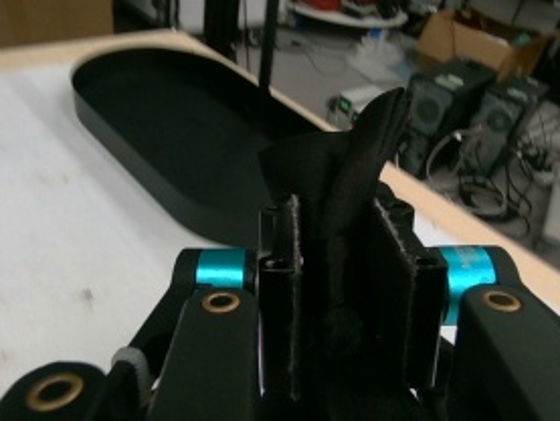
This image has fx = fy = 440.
Give me the range from the camera to the surface at <306, 341>. I need it in millimetres. Reply in plain English. -> The scene depth at the surface at <306, 341> is 84 millimeters.
Give me the range from the camera to the surface at <542, 29>. I need it in millimetres. Reply in plain English. -> The scene depth at the surface at <542, 29> is 2660 millimeters.
Give me the range from the camera to the surface at <486, 399>. I need it in millimetres. Reply in plain English. -> The scene depth at the surface at <486, 399> is 60 millimeters.
Give me the range from the camera to the surface at <33, 179>. I need it in millimetres. Reply in plain English. -> The scene depth at the surface at <33, 179> is 326 millimeters.
